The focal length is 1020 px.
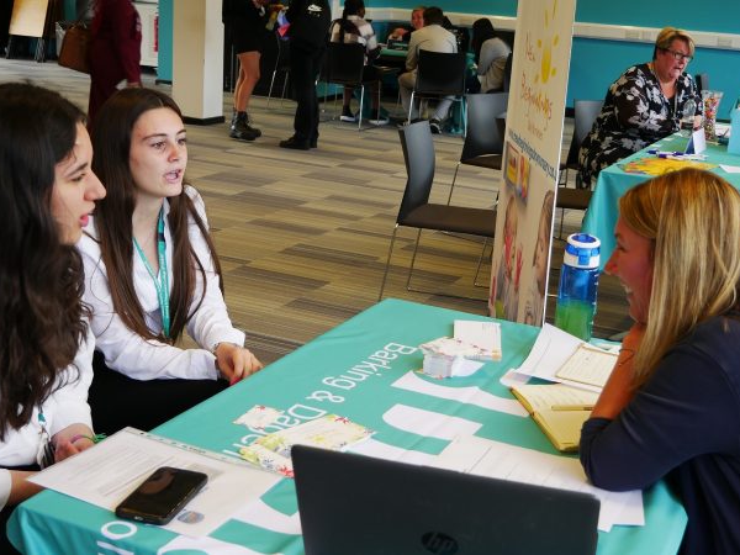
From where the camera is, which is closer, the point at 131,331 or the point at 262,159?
the point at 131,331

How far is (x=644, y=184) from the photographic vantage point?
1.66 meters

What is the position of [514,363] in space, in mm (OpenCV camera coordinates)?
(297, 176, 2092)

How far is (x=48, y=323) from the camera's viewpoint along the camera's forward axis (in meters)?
1.68

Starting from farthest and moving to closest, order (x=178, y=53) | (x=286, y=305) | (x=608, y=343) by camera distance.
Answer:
1. (x=178, y=53)
2. (x=286, y=305)
3. (x=608, y=343)

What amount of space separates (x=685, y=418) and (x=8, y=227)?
1067 mm

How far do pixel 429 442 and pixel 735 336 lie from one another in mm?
515

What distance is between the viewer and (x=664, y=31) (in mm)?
5400

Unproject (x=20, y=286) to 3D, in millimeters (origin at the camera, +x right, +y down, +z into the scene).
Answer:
(-559, 15, 1626)

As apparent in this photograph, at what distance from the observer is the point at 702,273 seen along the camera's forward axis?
1542 mm

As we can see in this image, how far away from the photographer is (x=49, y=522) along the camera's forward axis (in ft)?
4.55

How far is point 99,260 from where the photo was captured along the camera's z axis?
2.35 m

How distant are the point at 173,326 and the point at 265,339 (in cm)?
152

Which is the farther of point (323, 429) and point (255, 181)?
point (255, 181)

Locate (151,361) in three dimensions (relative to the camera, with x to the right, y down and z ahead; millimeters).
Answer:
(-523, 202, 2434)

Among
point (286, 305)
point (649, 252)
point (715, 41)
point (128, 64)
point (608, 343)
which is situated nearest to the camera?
point (649, 252)

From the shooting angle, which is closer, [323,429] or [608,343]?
[323,429]

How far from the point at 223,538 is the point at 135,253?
1.20 m

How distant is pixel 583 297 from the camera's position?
8.34 ft

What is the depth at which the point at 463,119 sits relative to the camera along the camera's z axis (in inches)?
407

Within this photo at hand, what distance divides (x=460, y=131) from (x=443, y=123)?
20 centimetres

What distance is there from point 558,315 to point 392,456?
106 centimetres

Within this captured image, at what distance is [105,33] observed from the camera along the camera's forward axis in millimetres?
6802
